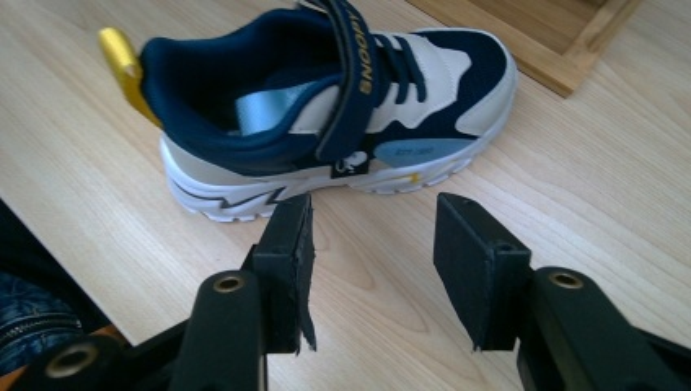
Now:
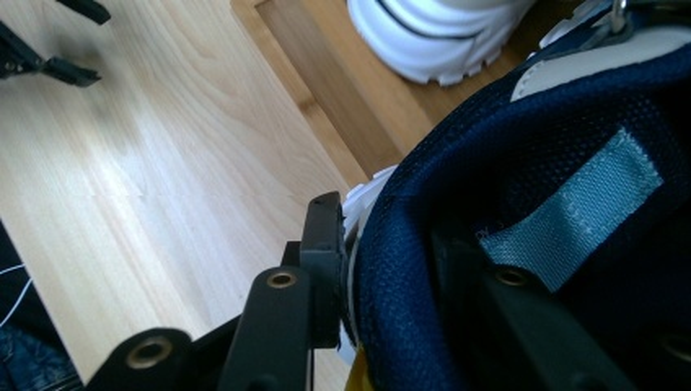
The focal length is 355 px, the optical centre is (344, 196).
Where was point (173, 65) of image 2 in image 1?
out of view
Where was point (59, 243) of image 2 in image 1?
out of view
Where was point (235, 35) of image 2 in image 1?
out of view
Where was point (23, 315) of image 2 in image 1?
out of view
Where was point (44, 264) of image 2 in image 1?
out of view
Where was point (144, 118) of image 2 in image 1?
out of view
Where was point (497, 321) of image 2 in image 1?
on the gripper
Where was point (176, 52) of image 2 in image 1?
out of view
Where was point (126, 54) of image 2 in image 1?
out of view
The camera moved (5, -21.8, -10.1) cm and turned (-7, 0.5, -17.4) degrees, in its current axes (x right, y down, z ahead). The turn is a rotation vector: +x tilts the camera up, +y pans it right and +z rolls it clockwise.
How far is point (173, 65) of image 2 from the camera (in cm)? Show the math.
Match in image 1: out of view, so can't triangulate
Estimated depth: about 38.2 cm
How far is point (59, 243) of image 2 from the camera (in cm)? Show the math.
Match in image 1: out of view, so can't triangulate
Estimated depth: about 34.4 cm
